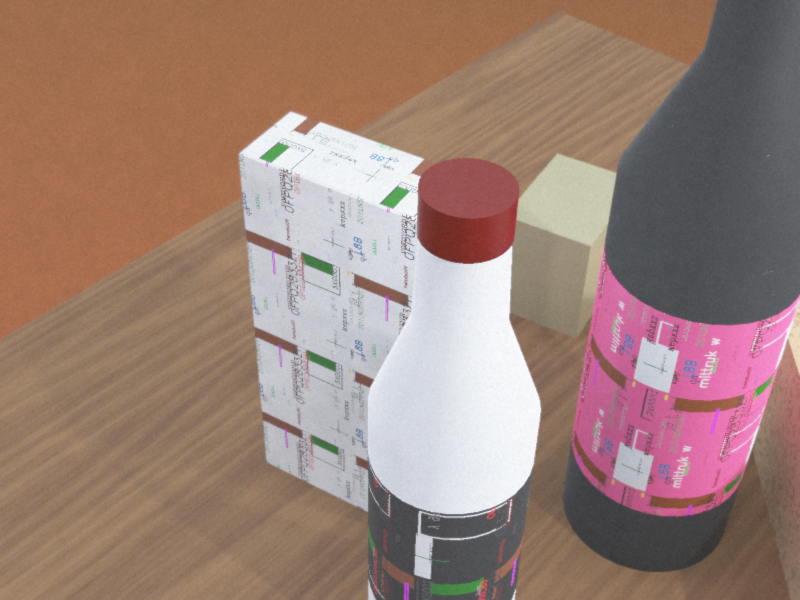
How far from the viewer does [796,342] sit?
20.82 inches

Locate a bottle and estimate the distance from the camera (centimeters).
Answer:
[453, 404], 38.0 centimeters

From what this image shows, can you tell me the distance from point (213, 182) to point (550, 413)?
171.5 cm

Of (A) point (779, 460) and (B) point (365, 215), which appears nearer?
(B) point (365, 215)

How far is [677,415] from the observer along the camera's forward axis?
1.506ft

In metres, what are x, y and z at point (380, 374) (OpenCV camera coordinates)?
(-0.007, 0.025, 0.405)

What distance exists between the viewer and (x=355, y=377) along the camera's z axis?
0.49 metres

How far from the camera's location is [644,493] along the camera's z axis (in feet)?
1.62

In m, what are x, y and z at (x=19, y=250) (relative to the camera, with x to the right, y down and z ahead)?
(-0.667, -0.087, 2.076)

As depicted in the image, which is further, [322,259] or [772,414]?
[772,414]

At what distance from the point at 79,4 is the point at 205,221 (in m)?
2.22

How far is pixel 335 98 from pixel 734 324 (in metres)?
2.09

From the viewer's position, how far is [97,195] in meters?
2.20

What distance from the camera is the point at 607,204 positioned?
0.62 metres

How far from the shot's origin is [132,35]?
2639 millimetres

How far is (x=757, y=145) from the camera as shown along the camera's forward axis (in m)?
0.39

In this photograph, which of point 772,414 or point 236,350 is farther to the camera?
point 236,350

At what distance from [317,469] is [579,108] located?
36.9 cm
